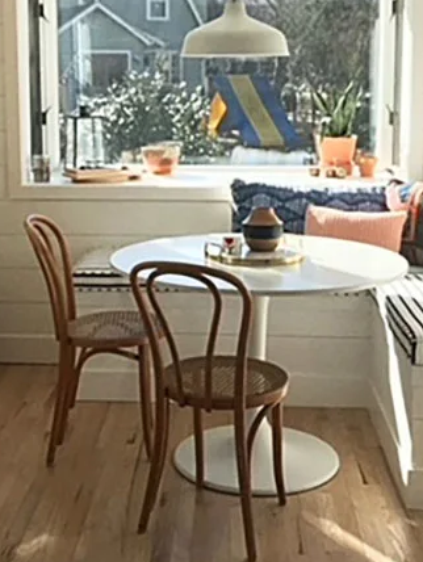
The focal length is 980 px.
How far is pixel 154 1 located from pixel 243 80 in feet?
2.05

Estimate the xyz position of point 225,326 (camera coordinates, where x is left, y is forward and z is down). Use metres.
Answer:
(-0.06, 4.27, 0.19)

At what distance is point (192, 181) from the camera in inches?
188

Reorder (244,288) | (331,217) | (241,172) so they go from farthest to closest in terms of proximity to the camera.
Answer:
1. (241,172)
2. (331,217)
3. (244,288)

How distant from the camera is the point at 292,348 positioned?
4256 millimetres

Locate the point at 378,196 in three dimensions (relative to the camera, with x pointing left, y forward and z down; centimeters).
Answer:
(-76, 447, -39)

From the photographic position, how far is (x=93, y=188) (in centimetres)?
466

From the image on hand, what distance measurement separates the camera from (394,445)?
3.55m

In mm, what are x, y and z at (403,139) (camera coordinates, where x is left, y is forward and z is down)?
(-917, 4653, -674)

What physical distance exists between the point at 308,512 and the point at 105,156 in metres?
2.51

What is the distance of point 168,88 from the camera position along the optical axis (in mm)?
5066

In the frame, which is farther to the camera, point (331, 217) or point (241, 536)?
point (331, 217)

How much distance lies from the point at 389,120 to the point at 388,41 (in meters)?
0.40

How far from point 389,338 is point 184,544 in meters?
1.13

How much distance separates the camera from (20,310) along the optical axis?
4.75 meters

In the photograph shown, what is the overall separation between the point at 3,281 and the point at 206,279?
2.11 m

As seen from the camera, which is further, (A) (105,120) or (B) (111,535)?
(A) (105,120)

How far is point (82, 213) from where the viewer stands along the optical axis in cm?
468

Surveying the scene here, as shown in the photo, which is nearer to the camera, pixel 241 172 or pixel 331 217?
pixel 331 217

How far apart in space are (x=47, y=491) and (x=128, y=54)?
2519mm

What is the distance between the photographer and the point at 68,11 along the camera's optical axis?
5013mm

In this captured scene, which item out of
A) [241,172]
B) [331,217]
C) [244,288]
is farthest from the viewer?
[241,172]

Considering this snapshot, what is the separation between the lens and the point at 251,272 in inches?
128
